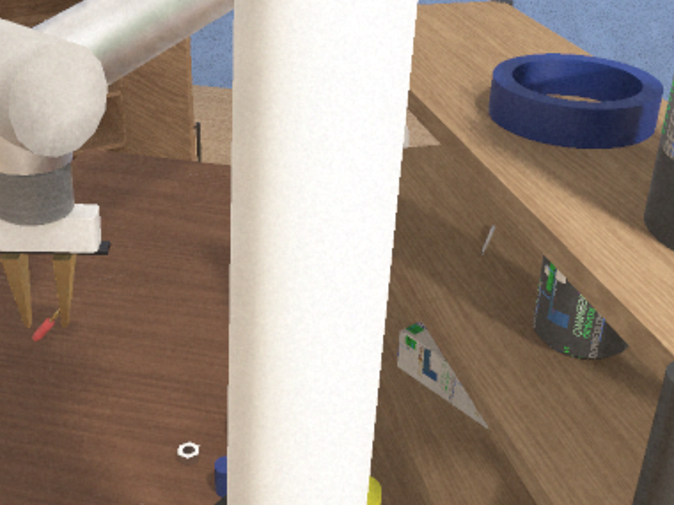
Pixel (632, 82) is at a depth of 0.568 metres.
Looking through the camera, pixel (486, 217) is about 0.737 metres away.
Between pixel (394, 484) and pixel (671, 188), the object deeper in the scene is pixel (394, 484).
